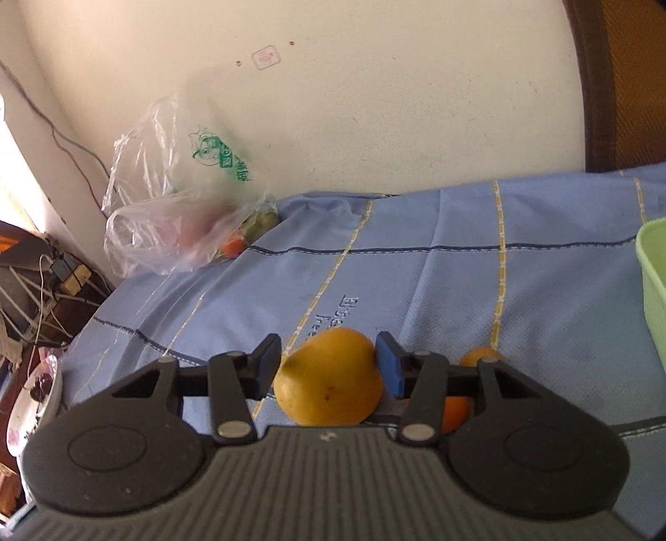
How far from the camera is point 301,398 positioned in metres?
0.126

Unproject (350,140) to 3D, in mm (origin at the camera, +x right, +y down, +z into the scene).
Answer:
(27, -143, 327)

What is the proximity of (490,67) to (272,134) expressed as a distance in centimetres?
26.4

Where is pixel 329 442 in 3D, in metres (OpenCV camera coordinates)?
(0.001, 0.034, 0.054)

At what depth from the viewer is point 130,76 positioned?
357 mm

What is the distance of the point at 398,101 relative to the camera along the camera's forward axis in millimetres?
269

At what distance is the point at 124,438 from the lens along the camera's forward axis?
0.151ft

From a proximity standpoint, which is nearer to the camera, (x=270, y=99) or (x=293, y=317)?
(x=293, y=317)

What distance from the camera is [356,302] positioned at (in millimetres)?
249

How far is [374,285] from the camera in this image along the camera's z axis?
0.256 m

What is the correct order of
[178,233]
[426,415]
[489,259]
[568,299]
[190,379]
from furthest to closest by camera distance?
[178,233] > [489,259] > [568,299] > [190,379] > [426,415]

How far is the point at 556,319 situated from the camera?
154 mm

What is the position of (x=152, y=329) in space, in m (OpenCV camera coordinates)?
(-0.216, 0.075, 0.338)

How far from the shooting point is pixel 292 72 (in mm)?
286

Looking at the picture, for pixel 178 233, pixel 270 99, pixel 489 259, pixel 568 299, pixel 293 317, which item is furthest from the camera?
pixel 178 233

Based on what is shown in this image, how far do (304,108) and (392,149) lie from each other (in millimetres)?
108

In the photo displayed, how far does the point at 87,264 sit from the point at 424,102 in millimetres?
772

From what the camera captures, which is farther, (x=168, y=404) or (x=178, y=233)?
(x=178, y=233)

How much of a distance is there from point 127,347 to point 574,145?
540mm

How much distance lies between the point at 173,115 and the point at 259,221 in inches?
7.66

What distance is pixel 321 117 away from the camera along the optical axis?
0.318 metres

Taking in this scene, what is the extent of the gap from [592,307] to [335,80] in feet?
0.991

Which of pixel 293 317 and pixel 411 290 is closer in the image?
pixel 411 290
